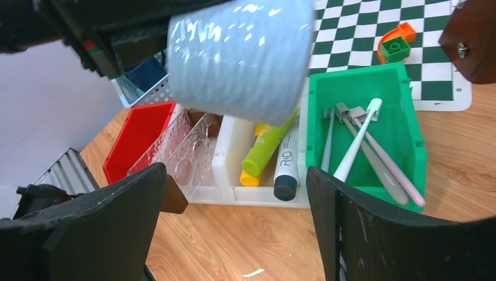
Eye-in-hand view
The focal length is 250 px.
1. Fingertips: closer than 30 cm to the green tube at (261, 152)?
yes
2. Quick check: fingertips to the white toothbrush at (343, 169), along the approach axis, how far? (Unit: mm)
84 mm forward.
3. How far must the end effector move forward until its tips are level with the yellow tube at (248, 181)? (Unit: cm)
Approx. 9.8 cm.
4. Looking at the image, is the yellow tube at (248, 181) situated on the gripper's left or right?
Right.
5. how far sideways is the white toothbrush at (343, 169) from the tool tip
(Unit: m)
It's 0.124 m to the right.
